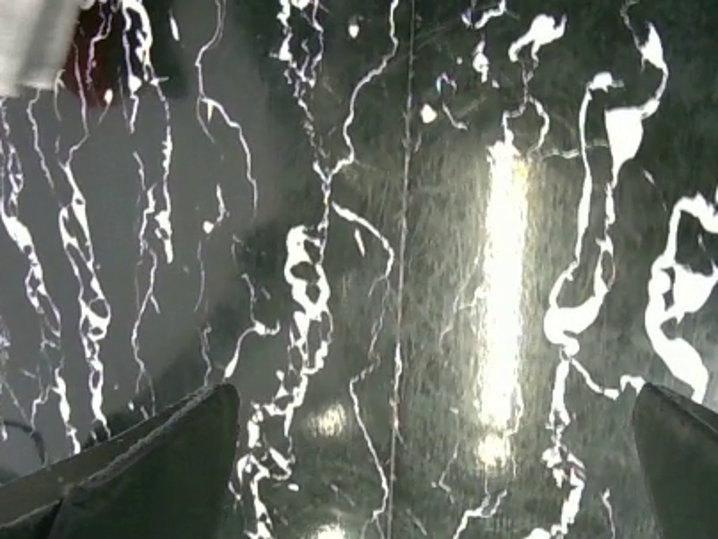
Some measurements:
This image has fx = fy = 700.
At what distance from the camera does the spot at pixel <553, 529> appear? No need to be exact. Spell it out. Eleven inches.
Estimate the camera's range to the spot at pixel <82, 182>. No need to be exact. Spell it out. Sixteen inches.
From where this photo was taken, how far away is the spot at pixel <418, 155>? No need to be exact. Spell it out. Twelve inches.
Does the spot at pixel <91, 319> appear deeper in the image than the spot at pixel <493, 232>? (yes/no) Yes.
